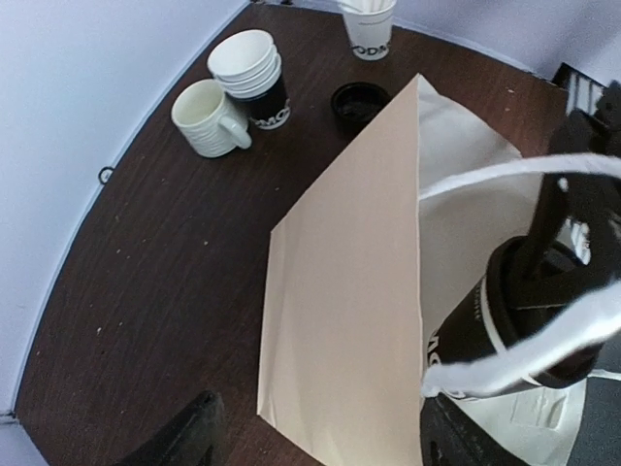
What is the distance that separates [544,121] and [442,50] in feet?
0.703

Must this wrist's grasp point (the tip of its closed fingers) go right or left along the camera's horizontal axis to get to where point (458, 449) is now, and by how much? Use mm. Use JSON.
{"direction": "right", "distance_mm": 34}

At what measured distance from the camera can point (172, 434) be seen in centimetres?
6.5

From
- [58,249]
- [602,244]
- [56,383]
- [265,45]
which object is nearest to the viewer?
[602,244]

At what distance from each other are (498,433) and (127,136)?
80.0 centimetres

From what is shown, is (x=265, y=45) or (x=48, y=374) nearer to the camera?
(x=265, y=45)

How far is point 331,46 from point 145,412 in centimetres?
68.8

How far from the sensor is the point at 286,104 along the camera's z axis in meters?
0.466

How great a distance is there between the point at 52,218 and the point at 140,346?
12.54 inches

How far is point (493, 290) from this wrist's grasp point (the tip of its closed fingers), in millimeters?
100

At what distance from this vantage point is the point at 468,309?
163mm

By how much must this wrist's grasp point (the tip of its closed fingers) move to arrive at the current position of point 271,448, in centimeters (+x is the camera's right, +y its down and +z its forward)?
(-6.2, 20.9, 26.6)

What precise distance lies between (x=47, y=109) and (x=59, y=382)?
1.603 ft

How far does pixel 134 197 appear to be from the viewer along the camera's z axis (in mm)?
507

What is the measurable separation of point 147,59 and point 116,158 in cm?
21.0

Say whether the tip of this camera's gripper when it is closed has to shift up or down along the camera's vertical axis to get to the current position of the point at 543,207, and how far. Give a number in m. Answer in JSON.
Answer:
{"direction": "up", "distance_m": 0.067}

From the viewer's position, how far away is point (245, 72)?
360 mm

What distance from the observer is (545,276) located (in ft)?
0.443

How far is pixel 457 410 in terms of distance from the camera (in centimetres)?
7.6

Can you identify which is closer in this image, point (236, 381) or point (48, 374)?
point (236, 381)

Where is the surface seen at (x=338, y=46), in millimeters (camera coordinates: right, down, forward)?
(35, -358, 521)

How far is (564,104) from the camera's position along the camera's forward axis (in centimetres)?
41.3

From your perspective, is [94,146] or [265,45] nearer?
[265,45]

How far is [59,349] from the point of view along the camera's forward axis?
0.457 m

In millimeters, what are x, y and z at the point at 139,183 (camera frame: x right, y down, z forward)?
(-319, -104, 513)

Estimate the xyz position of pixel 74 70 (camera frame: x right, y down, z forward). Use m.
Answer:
(-0.419, -0.295, 0.396)

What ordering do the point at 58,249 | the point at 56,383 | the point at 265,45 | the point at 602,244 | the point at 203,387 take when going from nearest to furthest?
the point at 602,244
the point at 265,45
the point at 203,387
the point at 56,383
the point at 58,249
